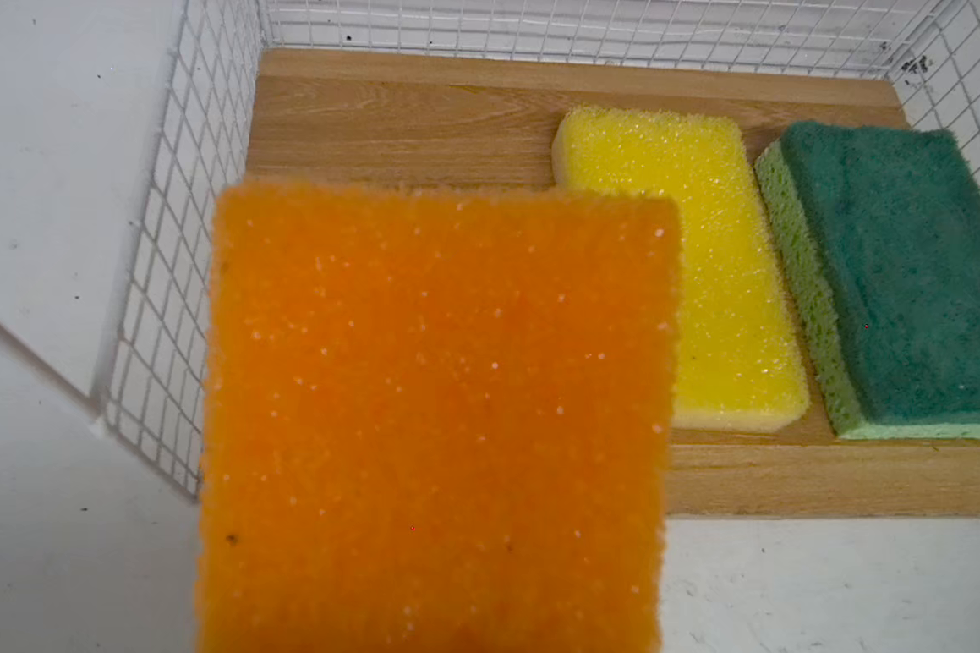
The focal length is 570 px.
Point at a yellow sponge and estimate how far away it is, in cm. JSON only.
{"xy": [616, 150], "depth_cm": 21.1}
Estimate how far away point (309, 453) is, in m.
0.079
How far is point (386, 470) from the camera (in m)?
0.080
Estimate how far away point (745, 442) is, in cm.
19.4
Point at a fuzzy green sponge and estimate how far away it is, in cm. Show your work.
Pixel: (921, 330)
Edges: (868, 127), (961, 436)
Span in pixels = sqrt((961 - 868)^2 + (436 - 127)^2) = 323 px
True span ≈ 11.5 cm
Depth = focal length * true span / span in pixels = 570 * 11.5 / 323 = 20.3 cm
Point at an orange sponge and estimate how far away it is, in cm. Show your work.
Pixel: (441, 337)
Edges: (203, 544), (658, 565)
Span in pixels = sqrt((658 - 203)^2 + (565 - 544)^2) = 455 px
True span ≈ 6.4 cm
Depth = focal length * true span / span in pixels = 570 * 6.4 / 455 = 8.0 cm
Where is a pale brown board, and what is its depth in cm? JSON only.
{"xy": [357, 118], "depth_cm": 23.5}
